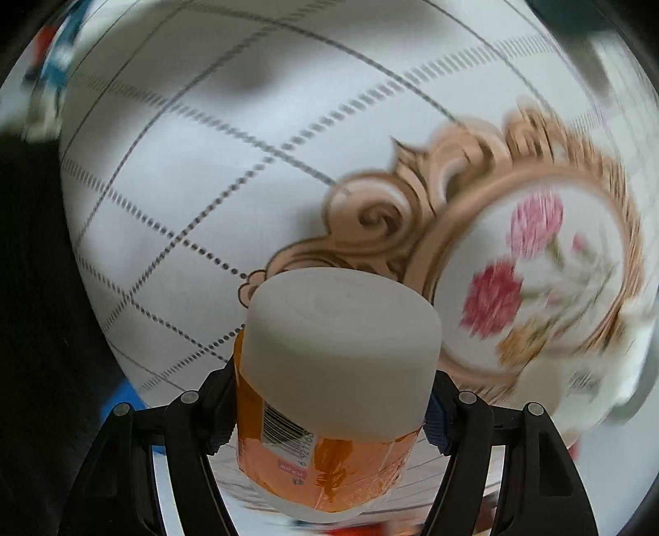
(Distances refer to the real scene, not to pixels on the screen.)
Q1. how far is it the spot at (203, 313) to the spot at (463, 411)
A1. approx 5.1 inches

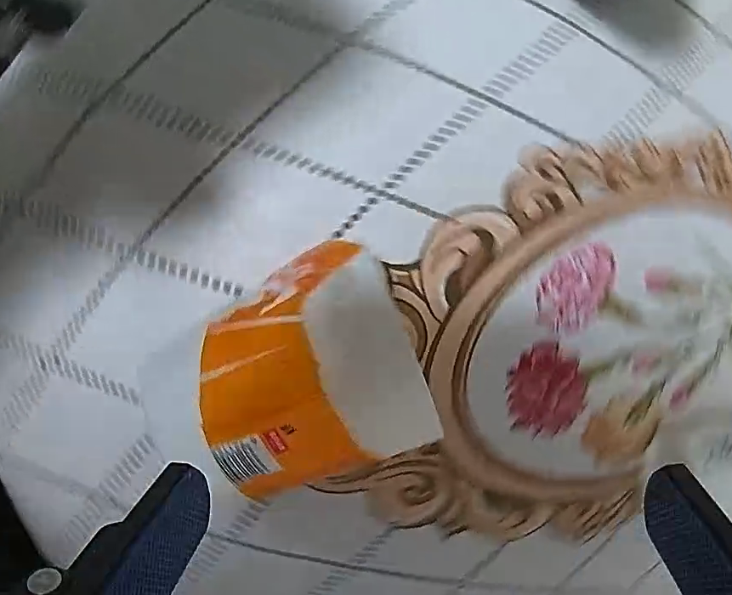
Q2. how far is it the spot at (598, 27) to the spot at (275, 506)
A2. approx 11.4 inches

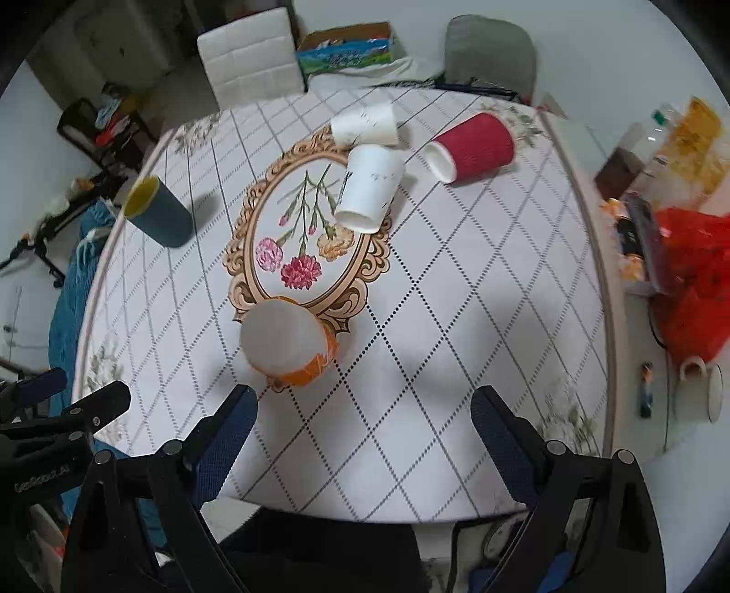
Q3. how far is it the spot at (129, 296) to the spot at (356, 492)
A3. approx 18.0 inches

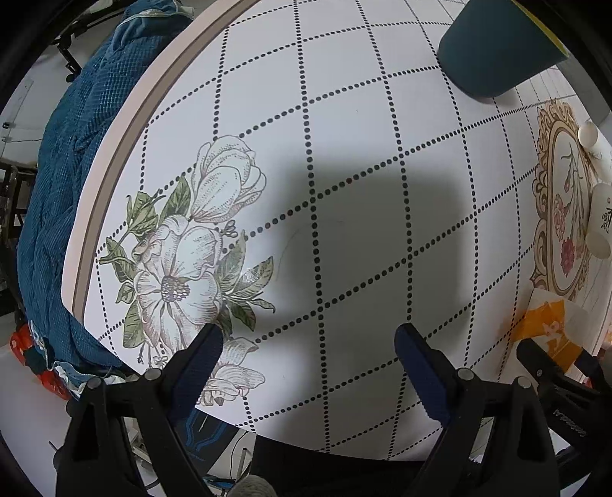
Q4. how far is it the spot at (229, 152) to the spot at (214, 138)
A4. approx 0.8 inches

